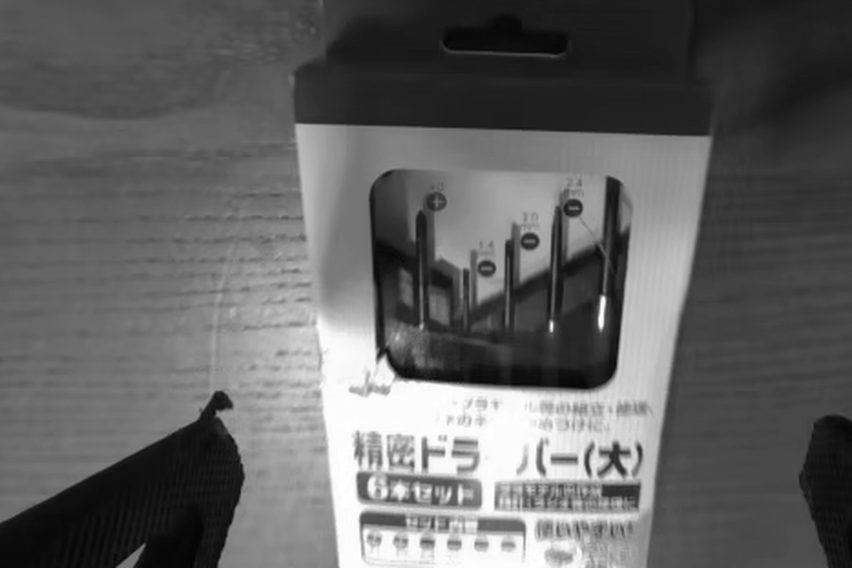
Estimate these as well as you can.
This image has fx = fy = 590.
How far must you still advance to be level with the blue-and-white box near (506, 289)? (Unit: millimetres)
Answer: 37
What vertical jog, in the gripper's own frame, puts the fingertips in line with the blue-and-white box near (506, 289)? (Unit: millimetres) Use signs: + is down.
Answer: -12
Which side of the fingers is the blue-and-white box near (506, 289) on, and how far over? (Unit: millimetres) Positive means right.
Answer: -2
